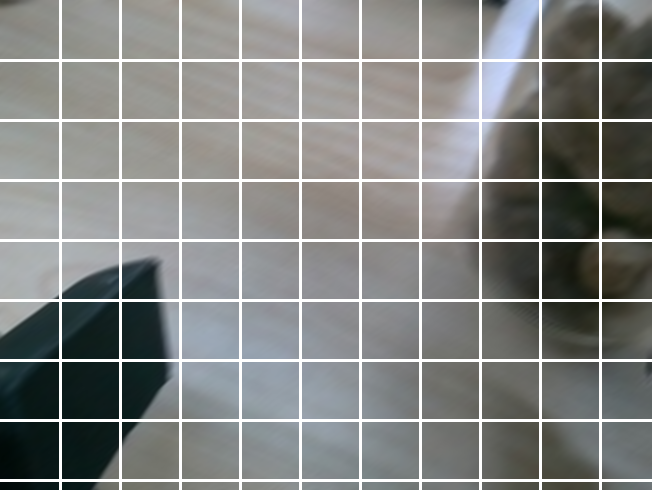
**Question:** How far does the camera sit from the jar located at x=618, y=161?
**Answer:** 8.2 cm

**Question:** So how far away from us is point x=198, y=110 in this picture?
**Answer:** 15.6 cm

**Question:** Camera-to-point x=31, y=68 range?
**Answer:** 16.2 cm

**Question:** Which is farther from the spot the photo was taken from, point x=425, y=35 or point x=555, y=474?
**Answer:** point x=425, y=35

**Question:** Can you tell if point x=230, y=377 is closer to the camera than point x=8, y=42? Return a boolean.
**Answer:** true

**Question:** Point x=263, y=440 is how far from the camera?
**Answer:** 10.2 cm

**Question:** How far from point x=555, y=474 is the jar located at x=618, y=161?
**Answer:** 6.5 cm

